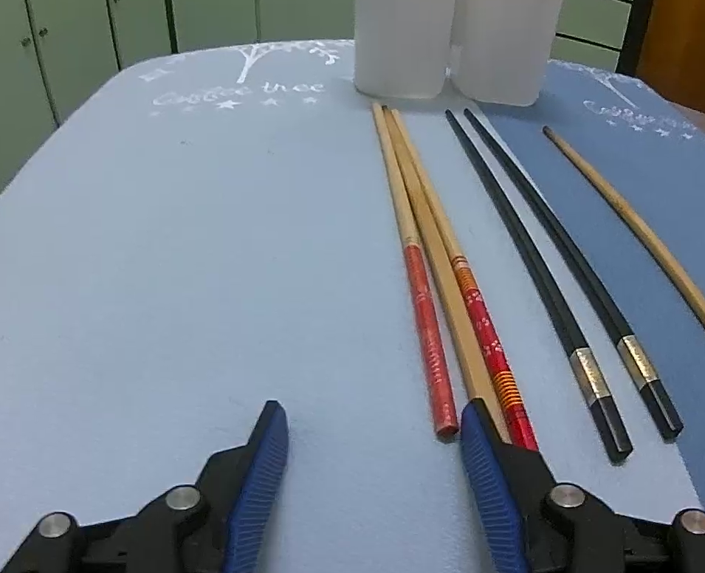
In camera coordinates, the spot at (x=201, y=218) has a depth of 20 centimetres.
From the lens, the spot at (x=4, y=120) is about 104 centimetres away.
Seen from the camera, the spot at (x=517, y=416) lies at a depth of 12 centimetres.
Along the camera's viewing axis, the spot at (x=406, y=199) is 20 centimetres out.
